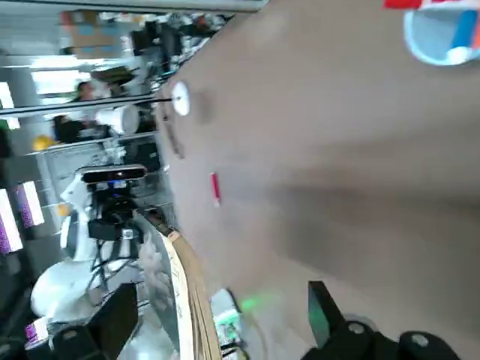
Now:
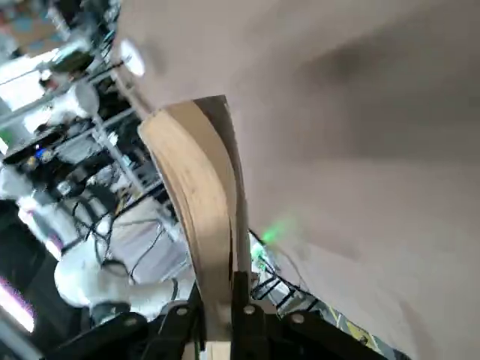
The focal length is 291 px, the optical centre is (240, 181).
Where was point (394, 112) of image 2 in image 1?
[420, 243]
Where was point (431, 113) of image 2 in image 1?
[455, 257]
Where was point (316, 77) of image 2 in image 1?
[355, 185]
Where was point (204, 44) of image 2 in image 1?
[257, 117]
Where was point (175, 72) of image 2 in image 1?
[218, 126]
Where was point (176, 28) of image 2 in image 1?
[236, 94]
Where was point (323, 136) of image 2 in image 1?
[343, 236]
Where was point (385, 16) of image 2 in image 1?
[435, 165]
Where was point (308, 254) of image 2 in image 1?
[285, 339]
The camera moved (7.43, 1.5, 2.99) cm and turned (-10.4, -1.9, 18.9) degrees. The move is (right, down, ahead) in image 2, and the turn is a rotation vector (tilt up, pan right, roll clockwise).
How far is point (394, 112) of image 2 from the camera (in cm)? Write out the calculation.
Match in image 1: (420, 243)
Lens distortion: small
Corrected for the turn = (420, 243) rotated by (10.4, 1.9, -18.9) degrees = (435, 127)
Disparity in x = 435 - 394 = 41 px
Pixels from centre = 435 - 240 = 195 px
Depth = (focal length * move right - pixels from centre * move ahead) / disparity = (291 * 7.43 - 195 * 2.99) / 41 = (2162.13 - 583.05) / 41 = 1579.08 / 41 = 38.5 cm
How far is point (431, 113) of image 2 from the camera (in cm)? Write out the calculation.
Match in image 1: (455, 257)
Lens distortion: small
Corrected for the turn = (455, 257) rotated by (10.4, 1.9, -18.9) degrees = (473, 129)
Disparity in x = 473 - 431 = 42 px
Pixels from centre = 473 - 240 = 233 px
Depth = (focal length * move right - pixels from centre * move ahead) / disparity = (291 * 7.43 - 233 * 2.99) / 42 = (2162.13 - 696.67) / 42 = 1465.46 / 42 = 34.9 cm
